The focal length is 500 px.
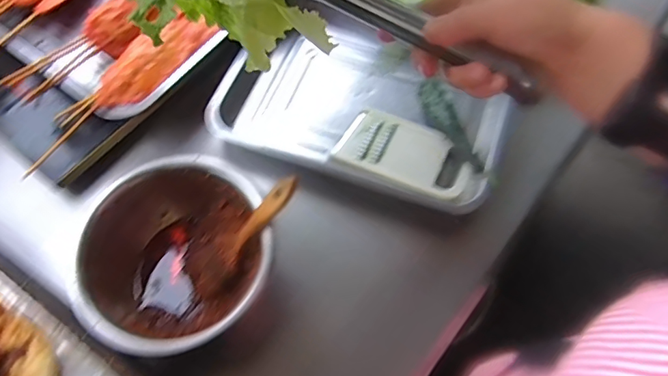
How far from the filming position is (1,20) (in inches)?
25.92

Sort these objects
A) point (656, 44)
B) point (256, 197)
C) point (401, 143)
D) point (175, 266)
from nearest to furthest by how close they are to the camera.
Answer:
point (656, 44), point (256, 197), point (175, 266), point (401, 143)

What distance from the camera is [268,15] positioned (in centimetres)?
36.5

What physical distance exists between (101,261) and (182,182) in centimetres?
11.0

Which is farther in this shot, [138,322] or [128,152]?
[128,152]

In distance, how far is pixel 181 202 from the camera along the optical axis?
0.536 metres

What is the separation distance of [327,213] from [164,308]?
0.225 meters

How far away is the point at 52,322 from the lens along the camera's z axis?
395mm

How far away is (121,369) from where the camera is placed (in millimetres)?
395

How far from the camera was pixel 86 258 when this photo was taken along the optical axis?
47.3cm

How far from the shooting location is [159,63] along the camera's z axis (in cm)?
60.1

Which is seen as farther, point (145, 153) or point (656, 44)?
point (145, 153)

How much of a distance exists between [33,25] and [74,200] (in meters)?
0.247

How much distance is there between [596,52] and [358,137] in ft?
1.051

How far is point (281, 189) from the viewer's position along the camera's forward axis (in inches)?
18.16

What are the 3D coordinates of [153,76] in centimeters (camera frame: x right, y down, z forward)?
(-21.7, -13.4, 59.6)

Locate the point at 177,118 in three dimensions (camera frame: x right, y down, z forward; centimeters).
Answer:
(-21.1, -9.4, 67.1)

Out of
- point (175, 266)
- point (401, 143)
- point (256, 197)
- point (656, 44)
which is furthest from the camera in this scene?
point (401, 143)

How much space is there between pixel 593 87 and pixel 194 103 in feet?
1.651

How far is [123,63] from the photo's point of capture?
599 millimetres

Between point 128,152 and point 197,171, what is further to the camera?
point 128,152

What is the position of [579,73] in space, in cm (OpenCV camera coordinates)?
(16.8, -7.9, 34.0)

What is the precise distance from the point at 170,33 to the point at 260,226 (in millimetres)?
314
